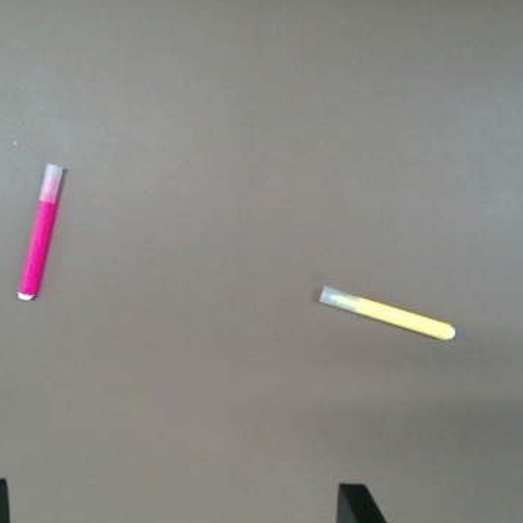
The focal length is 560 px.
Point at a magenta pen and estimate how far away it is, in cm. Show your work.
Pixel: (46, 207)
Edges: (25, 299), (56, 167)
Size in the image = √((56 - 25)² + (299 - 167)²) = 136 px
Physical size ≈ 13.2 cm
Depth = focal length · physical size / size in the image = 560 · 13.2 / 136 = 54.4 cm
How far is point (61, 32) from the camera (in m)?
0.519
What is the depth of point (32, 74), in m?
0.525
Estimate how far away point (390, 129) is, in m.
0.521
